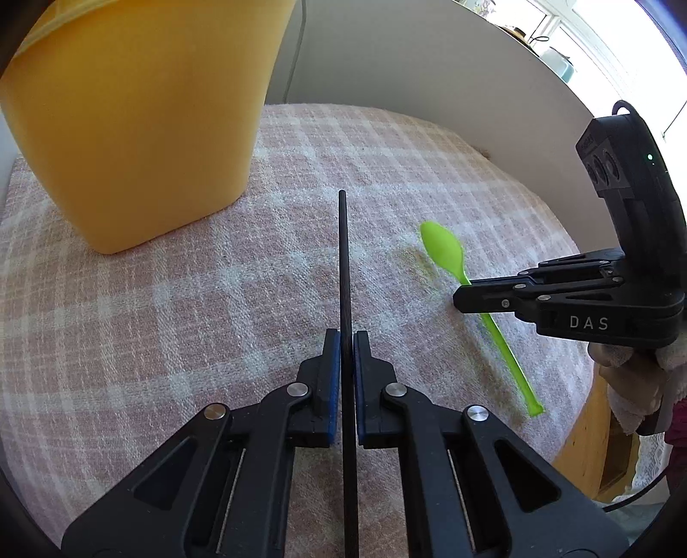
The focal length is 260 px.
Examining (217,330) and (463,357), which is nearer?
(217,330)

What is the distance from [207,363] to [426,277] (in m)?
0.14

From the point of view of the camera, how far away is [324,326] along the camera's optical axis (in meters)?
0.14

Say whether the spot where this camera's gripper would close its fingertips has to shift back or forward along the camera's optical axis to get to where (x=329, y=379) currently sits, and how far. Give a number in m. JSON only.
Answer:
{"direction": "back", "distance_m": 0.047}

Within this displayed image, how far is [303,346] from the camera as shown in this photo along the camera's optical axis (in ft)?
0.42

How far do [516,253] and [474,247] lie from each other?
0.07 meters

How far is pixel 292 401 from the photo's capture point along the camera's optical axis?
7.2 centimetres

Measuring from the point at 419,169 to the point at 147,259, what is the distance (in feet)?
0.78

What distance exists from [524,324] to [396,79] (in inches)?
14.43

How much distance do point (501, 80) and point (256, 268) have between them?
0.41 m

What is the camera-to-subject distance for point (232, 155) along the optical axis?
0.12m

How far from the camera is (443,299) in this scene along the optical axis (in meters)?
0.17

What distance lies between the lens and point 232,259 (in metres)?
0.14

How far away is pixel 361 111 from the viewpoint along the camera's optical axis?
26.0 cm

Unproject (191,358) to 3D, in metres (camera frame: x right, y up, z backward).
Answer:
(-0.073, -0.042, -0.106)

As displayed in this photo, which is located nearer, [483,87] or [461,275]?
[461,275]

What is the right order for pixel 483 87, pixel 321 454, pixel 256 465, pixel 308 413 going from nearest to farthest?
pixel 256 465, pixel 308 413, pixel 321 454, pixel 483 87

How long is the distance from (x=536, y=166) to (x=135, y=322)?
54.5 cm

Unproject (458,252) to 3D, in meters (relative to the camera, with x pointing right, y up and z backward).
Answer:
(0.079, 0.013, -0.172)

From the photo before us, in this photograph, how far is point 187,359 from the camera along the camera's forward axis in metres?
0.10

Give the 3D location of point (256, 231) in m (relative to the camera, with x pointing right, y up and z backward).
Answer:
(-0.052, 0.024, -0.150)

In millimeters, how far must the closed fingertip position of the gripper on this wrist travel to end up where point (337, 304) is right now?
23

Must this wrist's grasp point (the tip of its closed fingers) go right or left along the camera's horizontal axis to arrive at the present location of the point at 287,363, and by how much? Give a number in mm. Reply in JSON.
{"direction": "left", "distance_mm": 28}

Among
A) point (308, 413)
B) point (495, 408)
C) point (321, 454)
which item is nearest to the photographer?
point (308, 413)

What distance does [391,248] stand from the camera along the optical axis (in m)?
0.18

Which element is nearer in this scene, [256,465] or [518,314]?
[256,465]

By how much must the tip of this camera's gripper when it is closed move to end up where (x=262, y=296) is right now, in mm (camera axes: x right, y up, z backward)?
(-42, 21, -3)
